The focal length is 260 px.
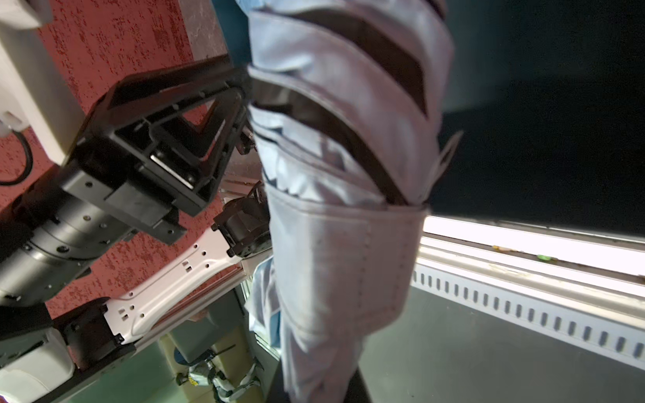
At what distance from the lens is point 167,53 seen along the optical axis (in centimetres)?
60.0

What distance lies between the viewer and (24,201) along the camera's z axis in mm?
154

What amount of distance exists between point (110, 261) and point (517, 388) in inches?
29.57

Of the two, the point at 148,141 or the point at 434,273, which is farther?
the point at 434,273

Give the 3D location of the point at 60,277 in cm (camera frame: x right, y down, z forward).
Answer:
(-17.4, 4.7, 16.9)

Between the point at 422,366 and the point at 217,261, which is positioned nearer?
the point at 217,261

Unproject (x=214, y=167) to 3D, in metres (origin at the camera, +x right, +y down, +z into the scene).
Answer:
(-0.067, -0.020, 0.160)

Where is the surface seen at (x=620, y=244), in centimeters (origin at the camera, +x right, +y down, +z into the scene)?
(26.0, 3.5, 23.5)

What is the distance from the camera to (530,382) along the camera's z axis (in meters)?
0.325

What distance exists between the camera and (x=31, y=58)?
0.118 m

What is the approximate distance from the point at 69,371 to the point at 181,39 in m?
0.633

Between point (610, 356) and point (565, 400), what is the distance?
0.081 meters

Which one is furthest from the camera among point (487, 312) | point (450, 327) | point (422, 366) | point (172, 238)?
point (422, 366)

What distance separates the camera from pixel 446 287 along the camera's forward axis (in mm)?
358

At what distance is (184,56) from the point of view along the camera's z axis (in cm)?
62.7

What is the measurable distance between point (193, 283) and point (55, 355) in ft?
0.510

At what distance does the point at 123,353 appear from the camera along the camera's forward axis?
1.212 feet

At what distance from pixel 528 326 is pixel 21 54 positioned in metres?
0.458

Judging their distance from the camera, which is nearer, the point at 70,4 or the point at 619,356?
the point at 619,356

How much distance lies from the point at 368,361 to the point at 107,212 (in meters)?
0.535

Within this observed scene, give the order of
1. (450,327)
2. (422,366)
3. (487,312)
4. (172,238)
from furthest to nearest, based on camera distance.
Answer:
(422,366)
(450,327)
(487,312)
(172,238)

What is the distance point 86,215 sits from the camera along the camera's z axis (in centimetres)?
15.4

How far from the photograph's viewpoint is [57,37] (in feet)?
1.532
